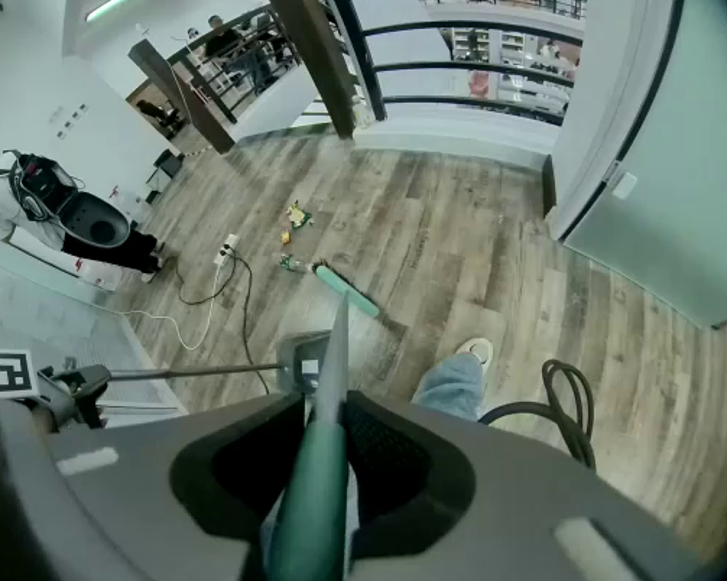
Which of these two is further from the camera: the point at x=198, y=242, the point at x=198, y=178?
Answer:
The point at x=198, y=178 is more distant.
Please report the distance between the lens and the point at x=295, y=246.
Answer:
I'd estimate 1.06 m.
How far off is the point at x=273, y=328 from whoever took this picture?
Answer:
It's about 0.93 m away.
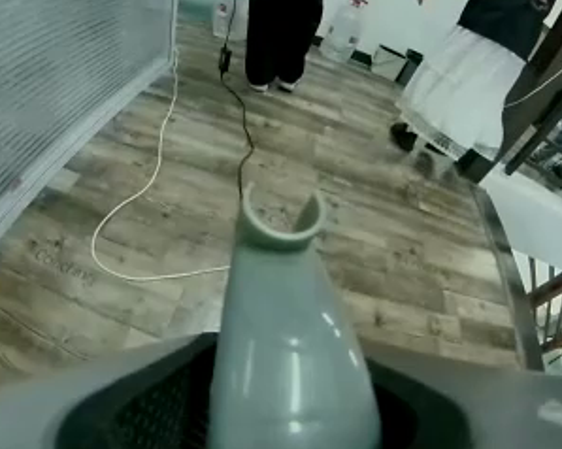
Which of these two is further from the camera: the point at x=274, y=136, the point at x=255, y=193?
Answer:
The point at x=274, y=136 is more distant.
Please report the distance between the lens and the point at x=85, y=349.
Answer:
I'd estimate 0.61 m.
How far off is the point at x=125, y=85 from whoever took this picture?
Answer:
It's about 1.17 m away.
